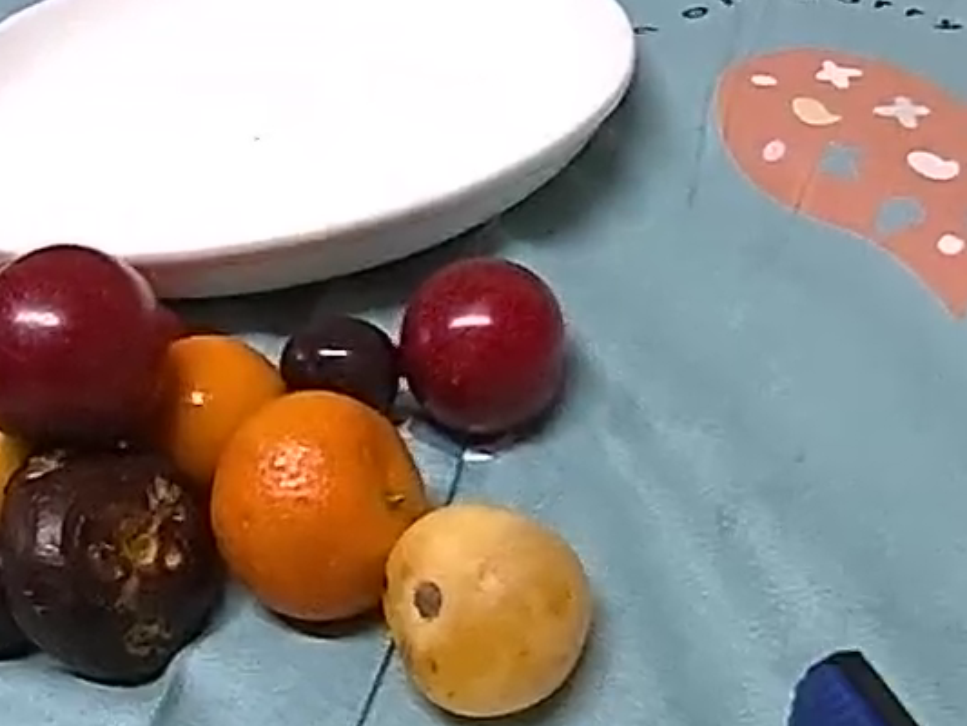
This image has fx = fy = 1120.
If a spotlight sweeping sideways lit the yellow round fruit near (483,587) first and then the orange near (322,487), which way was it moving, left or right?
Left
Which of the orange near (322,487) or the yellow round fruit near (483,587) would come nearer the other if slid leftward in the camera's view?
The yellow round fruit
In normalised coordinates running from -1 at the left edge to +1 at the right edge, is the white plate near (271,111)'s horizontal coordinate negative or positive?
Negative
In a horizontally flipped, selfie-style version of this photo, is the white plate near (271,111) on the right or left?
Right
